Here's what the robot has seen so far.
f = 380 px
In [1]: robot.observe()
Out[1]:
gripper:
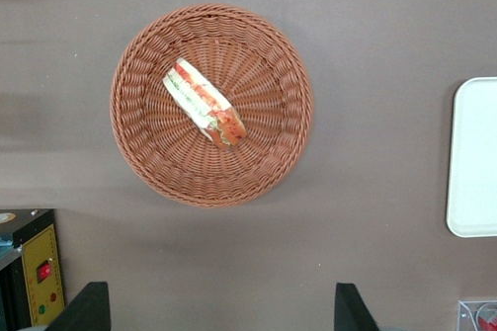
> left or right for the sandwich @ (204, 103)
left
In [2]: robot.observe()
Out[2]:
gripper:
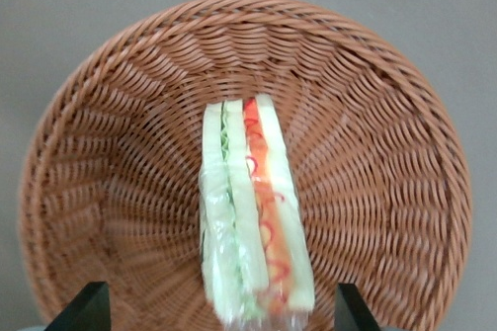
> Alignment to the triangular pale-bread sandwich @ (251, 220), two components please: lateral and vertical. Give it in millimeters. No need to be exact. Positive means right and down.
11, -17
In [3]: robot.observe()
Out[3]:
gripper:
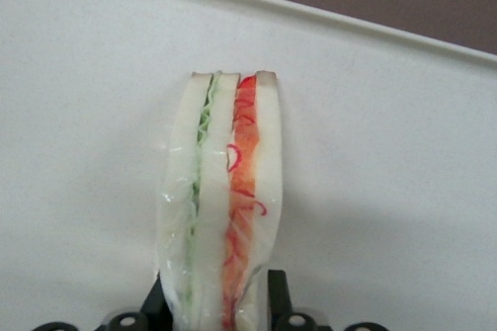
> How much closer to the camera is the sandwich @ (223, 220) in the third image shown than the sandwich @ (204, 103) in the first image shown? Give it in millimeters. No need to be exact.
373
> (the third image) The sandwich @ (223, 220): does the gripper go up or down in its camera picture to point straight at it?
up
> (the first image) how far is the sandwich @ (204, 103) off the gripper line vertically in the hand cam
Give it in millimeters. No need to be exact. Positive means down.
-77
